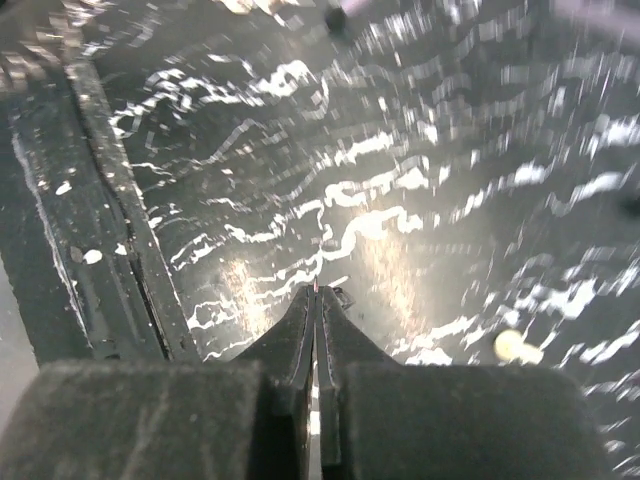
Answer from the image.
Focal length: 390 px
How far from the camera would you say the spot at pixel (540, 103) is?

about 15.0 in

does the spot at pixel (171, 61) sit closer to the lens than the spot at pixel (195, 378) does
(yes/no)

no

Not the pixel distance, the real one: how far is the spot at pixel (92, 104) from the spot at pixel (16, 191)?

about 4.6 in

What is the depth value of the spot at pixel (16, 191)?

about 15.3 in

Find the depth of the spot at pixel (348, 52).

about 15.4 in

